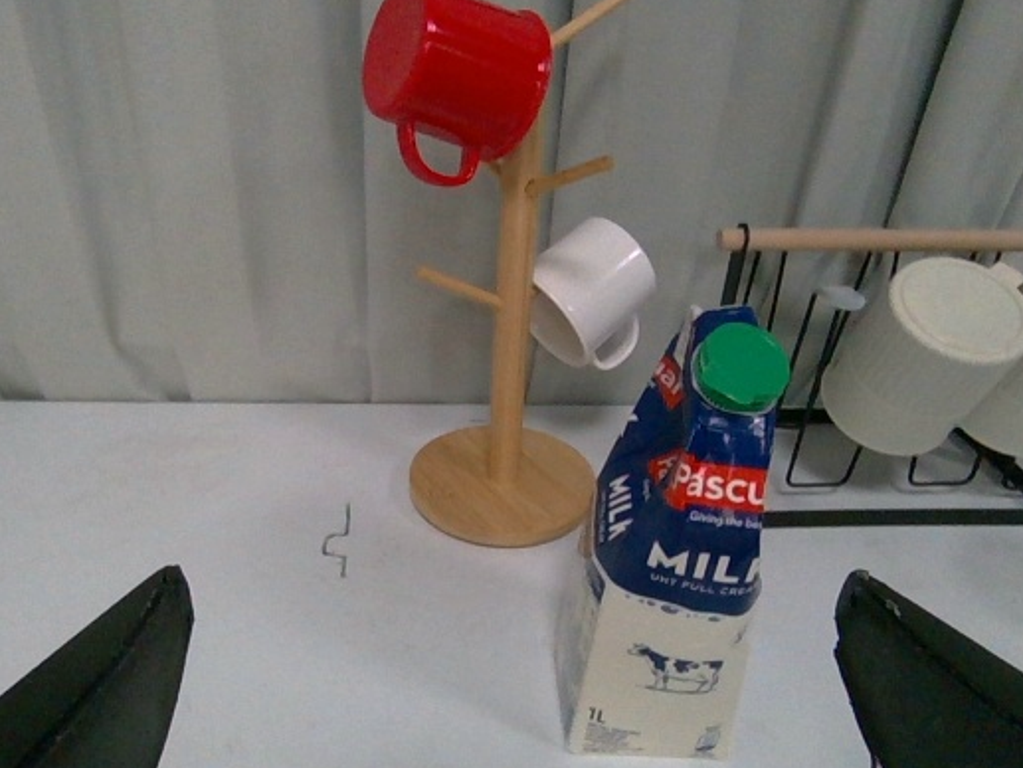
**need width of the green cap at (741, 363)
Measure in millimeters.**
That'd be about 32 millimeters.

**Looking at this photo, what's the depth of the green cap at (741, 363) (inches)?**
It's roughly 11 inches from the lens.

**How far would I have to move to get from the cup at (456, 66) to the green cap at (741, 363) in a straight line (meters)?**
It's about 0.19 meters.

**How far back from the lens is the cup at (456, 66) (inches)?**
14 inches, roughly.

